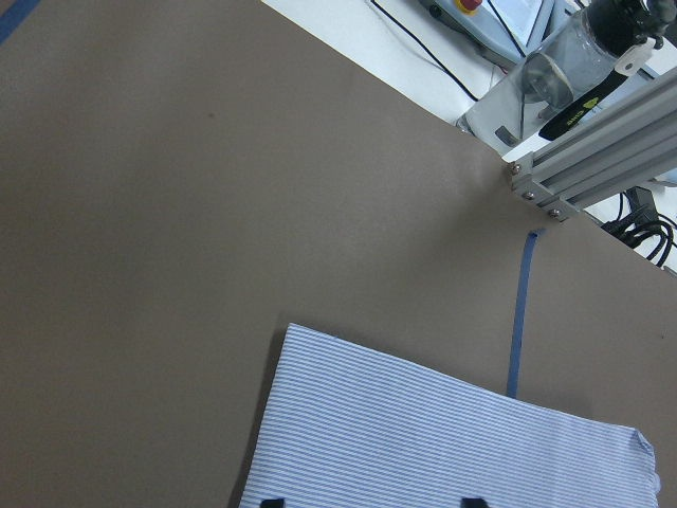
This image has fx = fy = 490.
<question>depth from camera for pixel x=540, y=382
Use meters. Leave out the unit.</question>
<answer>0.382</answer>
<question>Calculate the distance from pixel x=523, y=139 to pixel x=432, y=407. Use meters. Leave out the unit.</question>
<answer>0.347</answer>
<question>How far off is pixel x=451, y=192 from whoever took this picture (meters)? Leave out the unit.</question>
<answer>0.402</answer>
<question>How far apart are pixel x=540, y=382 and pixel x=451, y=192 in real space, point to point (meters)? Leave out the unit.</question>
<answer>0.165</answer>
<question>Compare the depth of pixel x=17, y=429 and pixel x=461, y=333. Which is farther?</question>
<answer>pixel x=461, y=333</answer>
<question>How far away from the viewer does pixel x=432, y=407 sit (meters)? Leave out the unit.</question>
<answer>0.326</answer>
